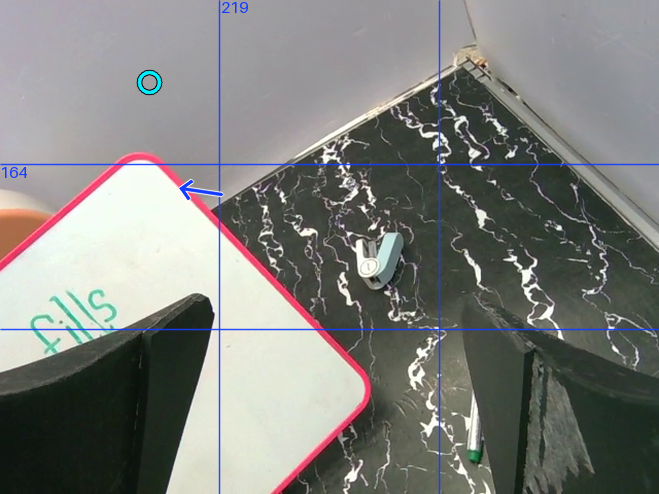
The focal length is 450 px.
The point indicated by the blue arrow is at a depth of 38.2 cm.
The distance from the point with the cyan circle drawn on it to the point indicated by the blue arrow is 35.6 cm.
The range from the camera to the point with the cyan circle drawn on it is 65.5 cm.
